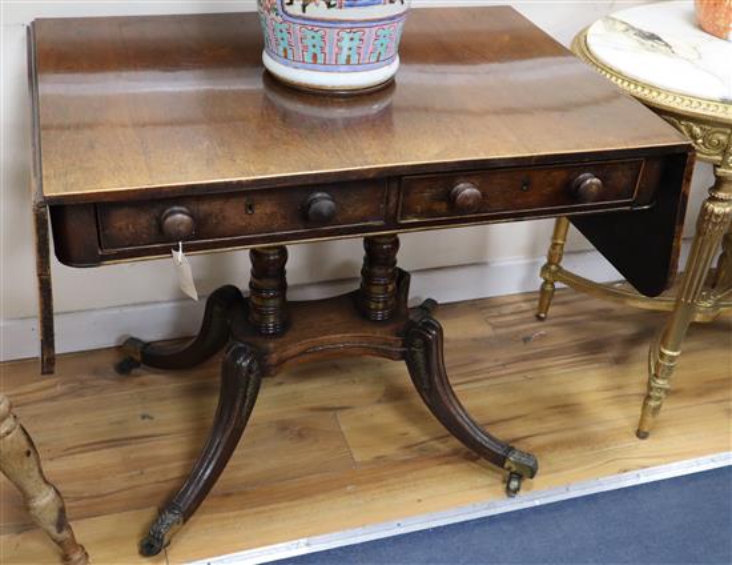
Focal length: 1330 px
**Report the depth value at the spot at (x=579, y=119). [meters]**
It's roughly 2.004 m from the lens.

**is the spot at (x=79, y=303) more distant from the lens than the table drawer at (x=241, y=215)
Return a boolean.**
true

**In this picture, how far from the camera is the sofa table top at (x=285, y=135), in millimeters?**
I'd say 1898 mm.

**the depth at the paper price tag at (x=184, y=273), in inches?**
Somewhere near 73.3 in.

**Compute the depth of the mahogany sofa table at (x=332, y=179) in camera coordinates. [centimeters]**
The camera is 183.1 cm from the mahogany sofa table at (x=332, y=179).

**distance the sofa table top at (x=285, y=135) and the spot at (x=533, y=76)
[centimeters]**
It comes to 45.9 cm.

